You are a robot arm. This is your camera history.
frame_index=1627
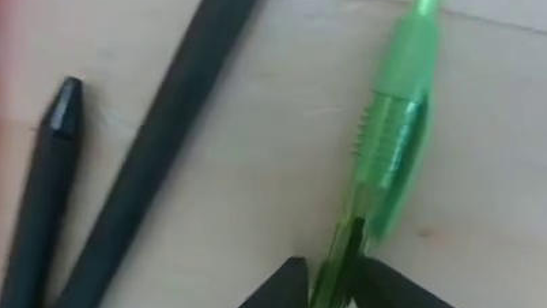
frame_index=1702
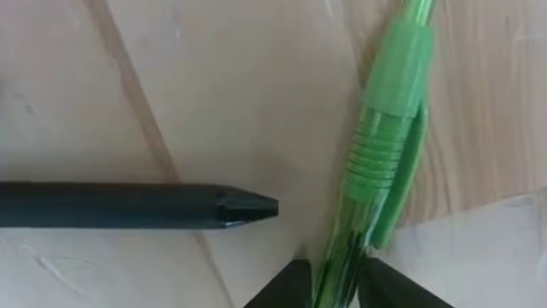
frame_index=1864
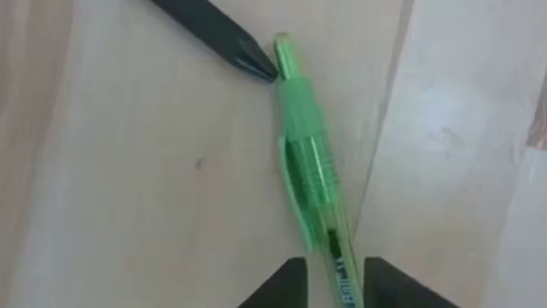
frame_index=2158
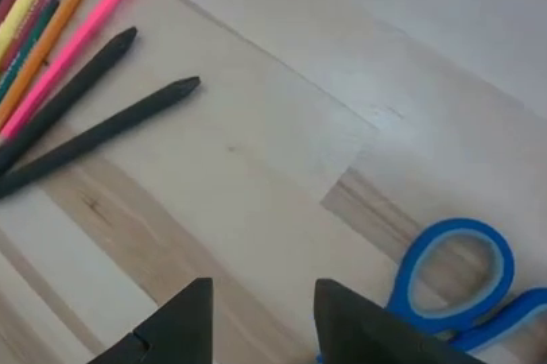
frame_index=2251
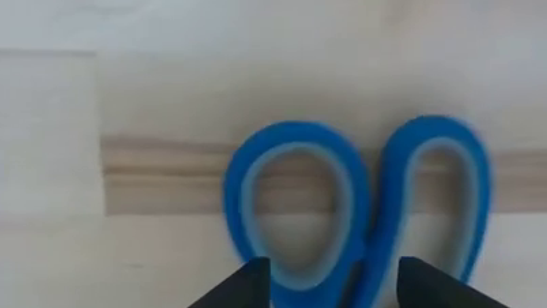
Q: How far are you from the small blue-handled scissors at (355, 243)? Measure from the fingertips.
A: The small blue-handled scissors at (355, 243) sit 0.8 in from the gripper's fingertips.
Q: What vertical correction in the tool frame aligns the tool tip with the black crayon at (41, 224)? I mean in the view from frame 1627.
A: In the gripper's own frame, the black crayon at (41, 224)'s up/down displacement from the approach line is 0.6 in up.
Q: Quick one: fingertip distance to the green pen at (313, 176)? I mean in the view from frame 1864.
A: The distance separating the green pen at (313, 176) from the fingertips is 1.2 in.
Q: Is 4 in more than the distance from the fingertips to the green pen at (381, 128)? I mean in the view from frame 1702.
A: yes
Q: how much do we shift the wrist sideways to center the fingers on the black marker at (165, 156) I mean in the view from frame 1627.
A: The left/right gap between the gripper fingers and the black marker at (165, 156) measures 1.6 in to the left.
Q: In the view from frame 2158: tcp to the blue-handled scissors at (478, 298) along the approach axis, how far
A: The blue-handled scissors at (478, 298) lie ahead of the gripper tips, along the gripper axis, by 2.3 in.
